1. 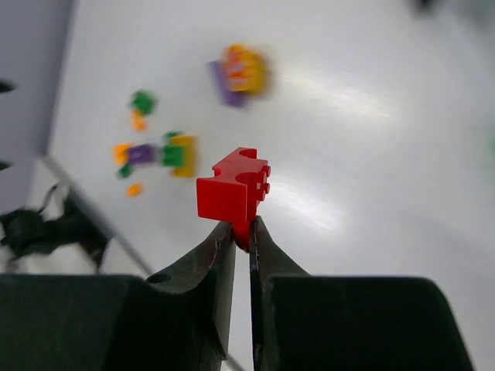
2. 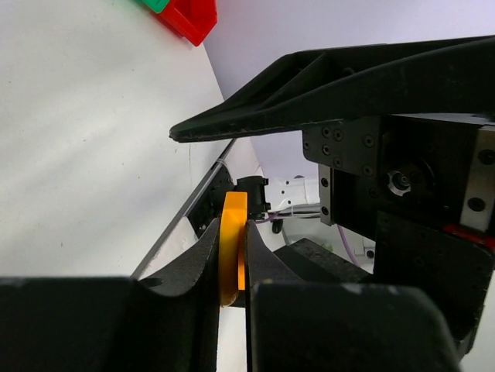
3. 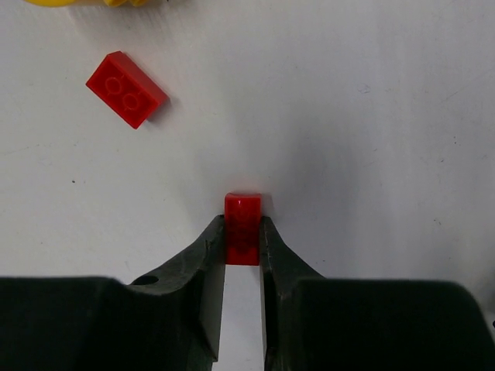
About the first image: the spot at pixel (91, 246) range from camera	25.5 inches.
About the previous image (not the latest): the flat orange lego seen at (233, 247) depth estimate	4.1 inches.
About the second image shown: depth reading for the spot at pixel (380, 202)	6.5 inches.
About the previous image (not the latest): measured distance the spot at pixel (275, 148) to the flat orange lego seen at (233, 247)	31.5 inches.
